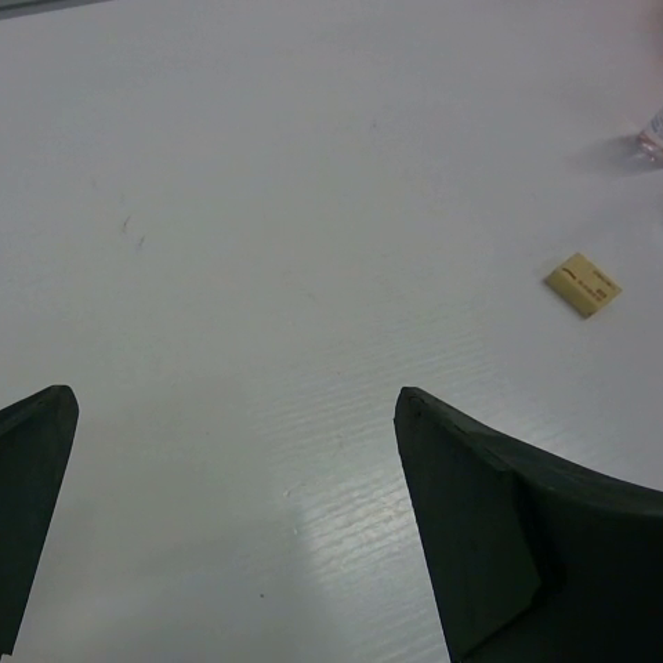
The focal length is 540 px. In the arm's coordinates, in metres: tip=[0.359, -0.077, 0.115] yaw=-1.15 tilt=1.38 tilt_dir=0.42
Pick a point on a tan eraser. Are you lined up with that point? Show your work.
Tan eraser: pixel (579, 282)
Where the gripper would land, going straight down: (237, 493)
Gap right in the image ~ 0.189 m
Gap up in the image ~ 0.112 m
Image right, in the arm's axes = (cos(yaw), sin(yaw)) = (cos(-1.15), sin(-1.15)) = (0.408, -0.913)
Image up, in the arm's axes = (-sin(yaw), cos(yaw)) = (0.913, 0.408)
Move = gap right * image right + gap up * image up = 0.189 * (0.408, -0.913) + 0.112 * (0.913, 0.408) = (0.179, -0.127) m
New position = tip + move = (0.359, -0.077) + (0.179, -0.127) = (0.538, -0.204) m
Length of the move = sqrt(0.179**2 + (-0.127)**2) = 0.219 m
Lined up (within 0.02 m)? 0.219 >= 0.02, so no
